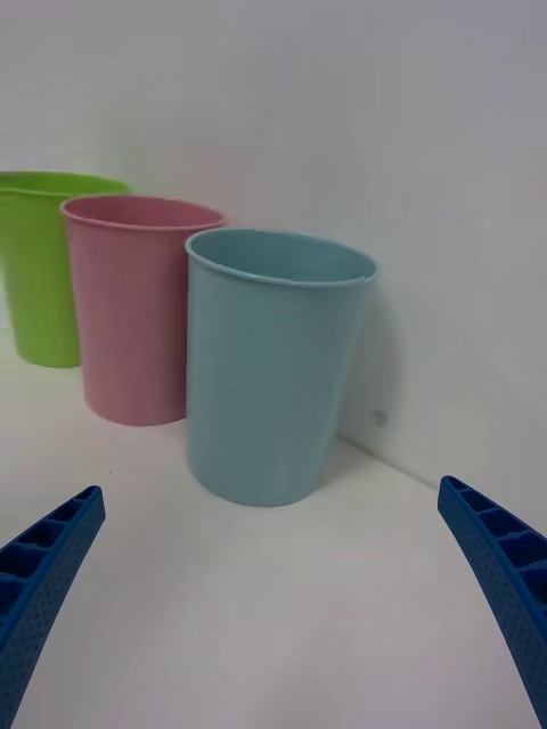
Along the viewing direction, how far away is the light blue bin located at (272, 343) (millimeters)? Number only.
339

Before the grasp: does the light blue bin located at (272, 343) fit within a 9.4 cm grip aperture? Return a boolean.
False

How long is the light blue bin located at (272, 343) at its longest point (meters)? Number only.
0.263

